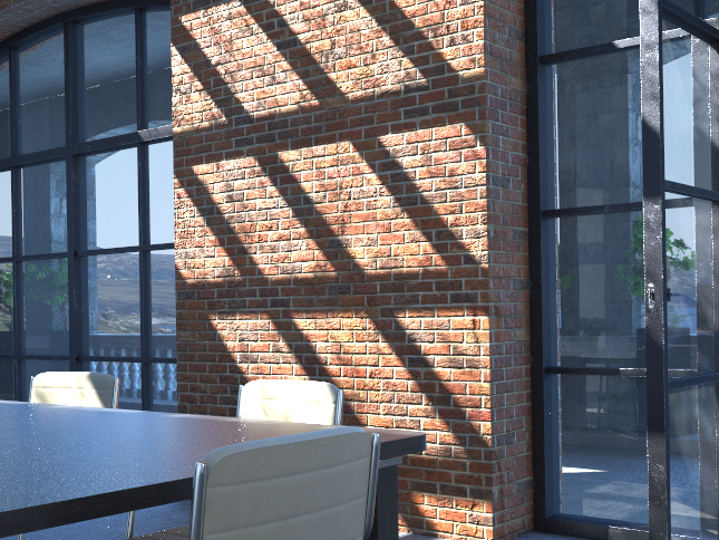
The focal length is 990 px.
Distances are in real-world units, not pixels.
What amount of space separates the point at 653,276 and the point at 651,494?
0.90 m

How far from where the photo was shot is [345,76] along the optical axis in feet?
18.3

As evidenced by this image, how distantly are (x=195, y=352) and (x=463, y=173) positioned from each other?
7.53 ft

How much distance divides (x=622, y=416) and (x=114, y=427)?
106 inches

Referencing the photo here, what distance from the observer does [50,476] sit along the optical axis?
2341 millimetres

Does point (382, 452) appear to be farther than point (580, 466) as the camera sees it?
No

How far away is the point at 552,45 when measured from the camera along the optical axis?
527cm

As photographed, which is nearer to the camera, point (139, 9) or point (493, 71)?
point (493, 71)

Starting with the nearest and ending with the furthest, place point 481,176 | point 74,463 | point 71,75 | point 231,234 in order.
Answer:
point 74,463 < point 481,176 < point 231,234 < point 71,75

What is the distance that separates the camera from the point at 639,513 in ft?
16.0

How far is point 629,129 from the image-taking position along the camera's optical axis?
4.97 m

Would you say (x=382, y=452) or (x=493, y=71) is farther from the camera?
(x=493, y=71)

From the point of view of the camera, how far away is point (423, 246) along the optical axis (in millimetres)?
5203

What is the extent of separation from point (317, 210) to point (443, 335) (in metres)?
1.13

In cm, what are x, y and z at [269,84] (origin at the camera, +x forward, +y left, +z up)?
(597, 53, 110)

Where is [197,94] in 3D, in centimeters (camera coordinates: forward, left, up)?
(639, 102, 111)

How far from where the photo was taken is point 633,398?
491cm

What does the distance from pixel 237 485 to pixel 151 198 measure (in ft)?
18.7

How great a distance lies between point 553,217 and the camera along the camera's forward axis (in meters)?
5.22

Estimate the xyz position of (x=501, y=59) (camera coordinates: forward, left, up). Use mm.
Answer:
(5098, -730, 1079)

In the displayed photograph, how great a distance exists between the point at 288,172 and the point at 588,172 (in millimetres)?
1771

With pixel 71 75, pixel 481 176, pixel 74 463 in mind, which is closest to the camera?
pixel 74 463

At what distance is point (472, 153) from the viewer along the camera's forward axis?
5011mm
